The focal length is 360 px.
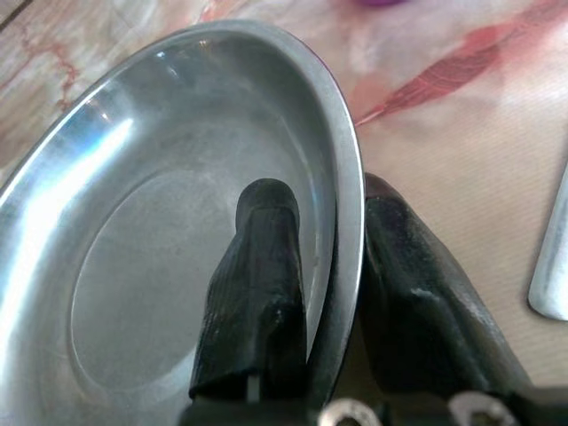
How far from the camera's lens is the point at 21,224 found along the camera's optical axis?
0.17m

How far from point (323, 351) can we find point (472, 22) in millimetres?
128

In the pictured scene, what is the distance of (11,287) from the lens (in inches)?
6.42

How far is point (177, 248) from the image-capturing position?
0.460ft

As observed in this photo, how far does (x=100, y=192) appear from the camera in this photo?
0.18 meters

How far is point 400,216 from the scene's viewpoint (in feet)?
0.22

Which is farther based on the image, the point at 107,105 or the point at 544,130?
the point at 107,105

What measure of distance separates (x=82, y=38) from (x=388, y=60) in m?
0.38

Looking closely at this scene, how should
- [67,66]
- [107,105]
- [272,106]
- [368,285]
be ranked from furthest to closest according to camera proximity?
[67,66] > [107,105] > [272,106] > [368,285]

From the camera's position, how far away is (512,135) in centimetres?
10.3

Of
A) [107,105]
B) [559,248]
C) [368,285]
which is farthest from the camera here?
[107,105]

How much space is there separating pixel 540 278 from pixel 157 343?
0.12m

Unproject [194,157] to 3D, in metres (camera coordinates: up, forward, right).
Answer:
(0.023, 0.156, -0.039)

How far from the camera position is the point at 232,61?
13.6cm

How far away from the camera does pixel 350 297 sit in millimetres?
63

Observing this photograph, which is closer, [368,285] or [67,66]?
[368,285]

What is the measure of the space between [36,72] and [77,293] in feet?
1.25

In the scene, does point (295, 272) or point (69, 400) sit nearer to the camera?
point (295, 272)

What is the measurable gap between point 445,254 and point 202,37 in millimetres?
124

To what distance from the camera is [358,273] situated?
6.4 centimetres

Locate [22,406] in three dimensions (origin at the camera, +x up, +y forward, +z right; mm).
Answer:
(-73, 134, -98)

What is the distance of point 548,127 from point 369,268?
3.06 inches

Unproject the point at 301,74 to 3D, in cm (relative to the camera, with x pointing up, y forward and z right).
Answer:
(3.8, 9.9, 0.5)
